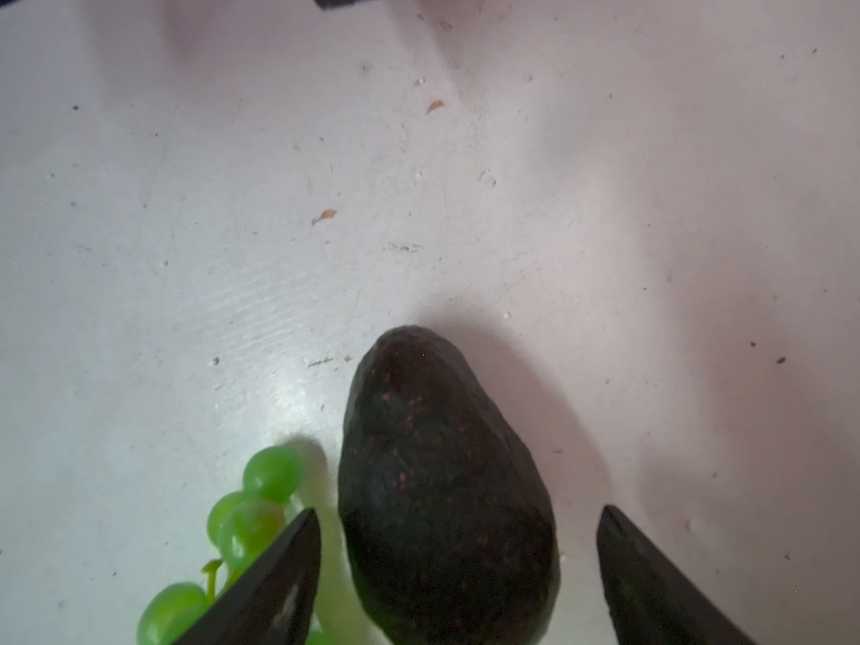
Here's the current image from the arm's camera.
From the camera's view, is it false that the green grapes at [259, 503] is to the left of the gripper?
no
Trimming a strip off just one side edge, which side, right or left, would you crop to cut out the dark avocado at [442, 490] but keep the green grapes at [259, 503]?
right
